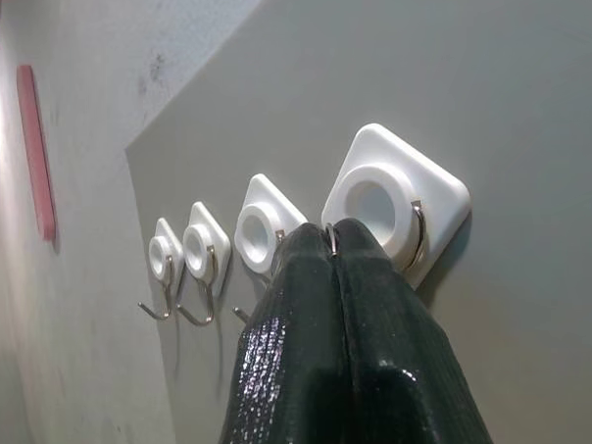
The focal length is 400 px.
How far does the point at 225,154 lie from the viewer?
0.640ft

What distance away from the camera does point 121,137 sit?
1.052 feet

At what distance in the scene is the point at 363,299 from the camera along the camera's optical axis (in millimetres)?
66

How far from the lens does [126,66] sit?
29.3cm

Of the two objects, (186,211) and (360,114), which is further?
(186,211)

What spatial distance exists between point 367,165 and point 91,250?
16.46 inches

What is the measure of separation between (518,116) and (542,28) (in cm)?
1.9

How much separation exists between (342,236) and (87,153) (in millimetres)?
393

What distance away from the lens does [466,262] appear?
105 millimetres

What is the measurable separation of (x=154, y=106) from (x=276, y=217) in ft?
0.507

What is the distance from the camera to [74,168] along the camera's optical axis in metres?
0.462

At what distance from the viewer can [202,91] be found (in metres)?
0.207

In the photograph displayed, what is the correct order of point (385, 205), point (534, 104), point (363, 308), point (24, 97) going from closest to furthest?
1. point (363, 308)
2. point (534, 104)
3. point (385, 205)
4. point (24, 97)

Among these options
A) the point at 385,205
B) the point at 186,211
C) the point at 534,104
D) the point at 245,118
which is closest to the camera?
the point at 534,104

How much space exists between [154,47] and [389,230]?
21.6 cm

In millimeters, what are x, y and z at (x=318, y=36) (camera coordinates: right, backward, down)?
(8, -136, -65)

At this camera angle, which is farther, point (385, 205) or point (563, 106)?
point (385, 205)

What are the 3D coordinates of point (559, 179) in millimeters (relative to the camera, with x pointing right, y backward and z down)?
(59, -86, -9)

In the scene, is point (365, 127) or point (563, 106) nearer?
point (563, 106)

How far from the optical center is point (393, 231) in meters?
0.112

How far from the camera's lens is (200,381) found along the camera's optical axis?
248 mm

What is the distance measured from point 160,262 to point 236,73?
143 mm

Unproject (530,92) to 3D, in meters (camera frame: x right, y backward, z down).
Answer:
(0.054, -0.088, -0.030)
